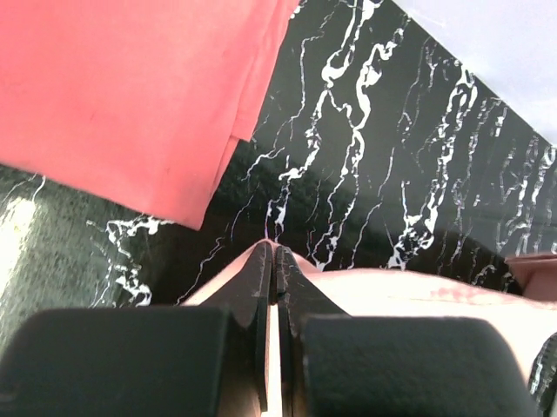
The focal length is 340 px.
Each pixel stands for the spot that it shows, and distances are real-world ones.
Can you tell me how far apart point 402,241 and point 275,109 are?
0.206 m

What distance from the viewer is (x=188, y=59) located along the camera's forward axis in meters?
0.236

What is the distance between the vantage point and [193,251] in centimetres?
27.3

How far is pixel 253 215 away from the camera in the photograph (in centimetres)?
29.3

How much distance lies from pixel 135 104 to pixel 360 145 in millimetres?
209

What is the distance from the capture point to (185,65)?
23.6cm

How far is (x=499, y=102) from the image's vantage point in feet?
1.403

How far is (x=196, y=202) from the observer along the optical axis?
260 millimetres

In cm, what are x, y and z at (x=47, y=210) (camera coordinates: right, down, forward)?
(-15.6, -0.1, 22.5)

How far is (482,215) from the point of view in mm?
439

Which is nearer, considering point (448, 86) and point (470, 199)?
point (448, 86)

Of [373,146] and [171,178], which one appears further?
[373,146]

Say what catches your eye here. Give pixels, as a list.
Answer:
- pink cloth (409,296)

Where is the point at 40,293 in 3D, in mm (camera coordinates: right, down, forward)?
(-163, 56, 229)

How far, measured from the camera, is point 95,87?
0.700 feet

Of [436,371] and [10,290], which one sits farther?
[10,290]

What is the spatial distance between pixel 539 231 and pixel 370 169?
0.347 meters

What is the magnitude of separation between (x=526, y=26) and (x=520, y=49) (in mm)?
34
